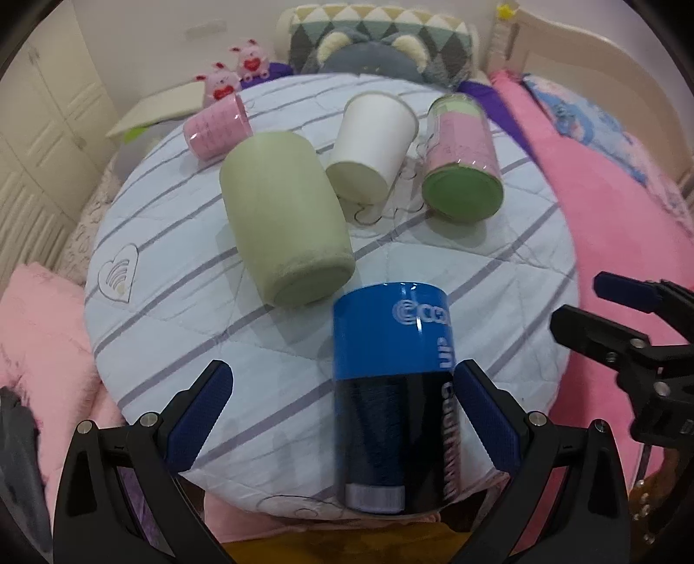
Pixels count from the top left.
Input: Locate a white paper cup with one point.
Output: (369, 148)
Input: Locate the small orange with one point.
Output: Can't see any small orange
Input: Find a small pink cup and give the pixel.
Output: (217, 128)
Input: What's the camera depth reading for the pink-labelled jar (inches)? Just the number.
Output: 6.3
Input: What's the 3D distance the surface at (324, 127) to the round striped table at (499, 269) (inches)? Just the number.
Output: 9.4
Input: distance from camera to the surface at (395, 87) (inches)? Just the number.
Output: 12.6
